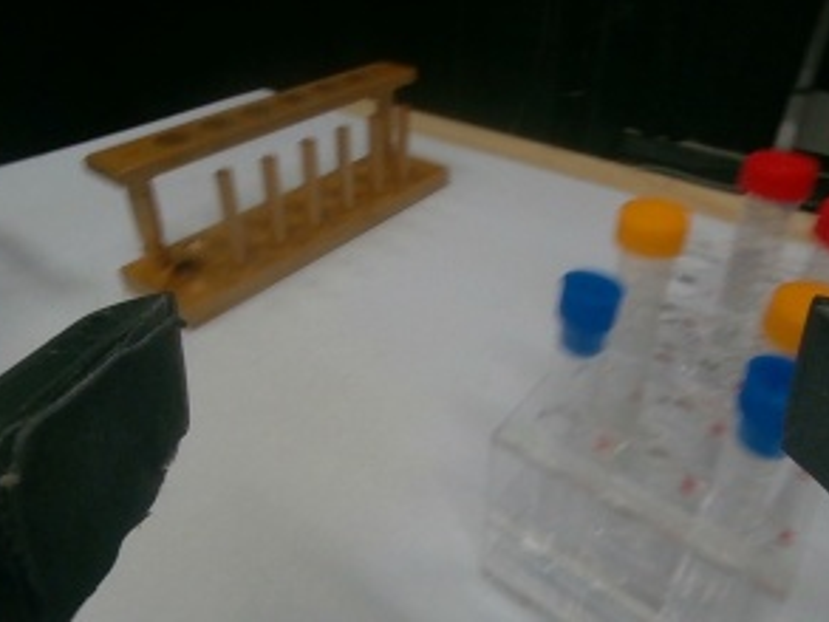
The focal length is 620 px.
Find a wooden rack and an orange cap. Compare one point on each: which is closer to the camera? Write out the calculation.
Wooden rack: pixel (216, 267), depth ≈ 35.9 cm
Orange cap: pixel (785, 318), depth ≈ 14.5 cm
Compare the depths: 14.5 < 35.9
Answer: orange cap
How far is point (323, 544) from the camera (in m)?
0.23
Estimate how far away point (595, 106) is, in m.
1.72
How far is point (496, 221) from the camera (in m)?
0.44
